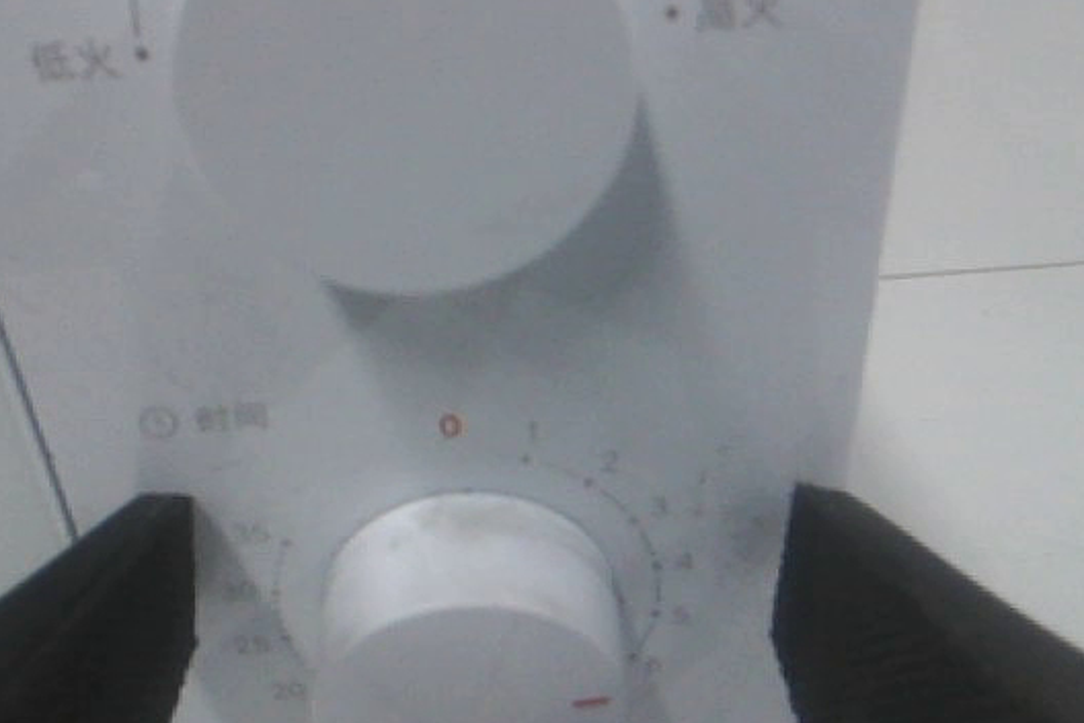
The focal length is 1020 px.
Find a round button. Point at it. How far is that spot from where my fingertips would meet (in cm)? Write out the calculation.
Where the fingertips would meet: pixel (486, 565), depth ≈ 12.0 cm
Round button: pixel (473, 656), depth ≈ 11.2 cm
Forward = object depth − fingertip depth = 11.2 − 12.0 = -0.8 cm
Right of the fingertips ≈ -0.1 cm
Down from the fingertips ≈ 0.8 cm
Straight-line distance = √(forward² + right² + down²) = √((-0.8)² + (-0.1)² + 0.8²) = 1.1 cm
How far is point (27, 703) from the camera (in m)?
0.080
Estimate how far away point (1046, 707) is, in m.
0.074
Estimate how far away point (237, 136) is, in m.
0.081
